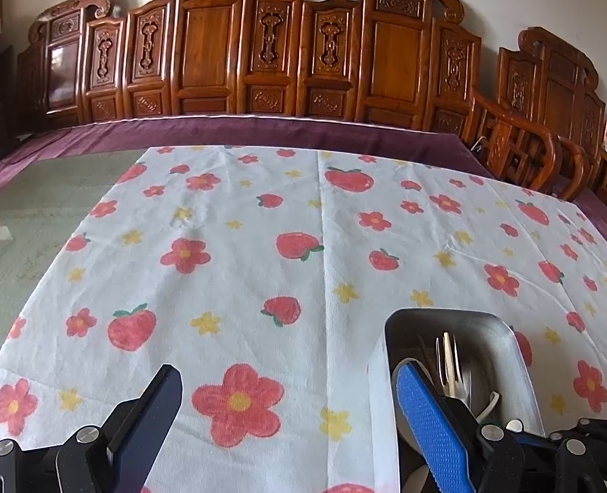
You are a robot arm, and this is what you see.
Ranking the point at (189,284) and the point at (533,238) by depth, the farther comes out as the point at (533,238).
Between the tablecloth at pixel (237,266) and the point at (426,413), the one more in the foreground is the point at (426,413).
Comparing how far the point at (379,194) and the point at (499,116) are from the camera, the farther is the point at (499,116).
